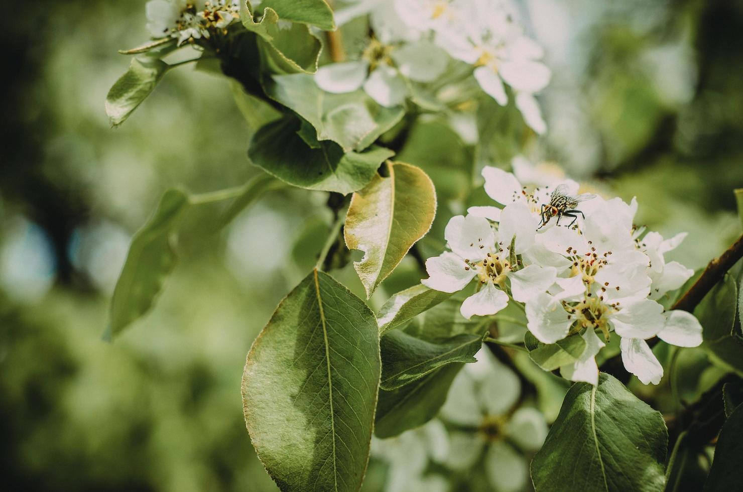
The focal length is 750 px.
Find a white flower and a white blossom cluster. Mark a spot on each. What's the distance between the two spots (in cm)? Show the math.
White flower: at (485, 264), depth ≈ 15.4 cm
White blossom cluster: at (567, 272), depth ≈ 15.6 cm
Gap in the image plane ≈ 1.7 cm
Depth gap = 15.6 - 15.4 = 0.2 cm
Straight-line distance = sqrt(gap in the image plane^2 + depth gap^2) = sqrt(1.7^2 + 0.2^2) = 1.7 cm
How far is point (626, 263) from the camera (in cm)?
14.8
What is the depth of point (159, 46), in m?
0.165
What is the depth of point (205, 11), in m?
0.162
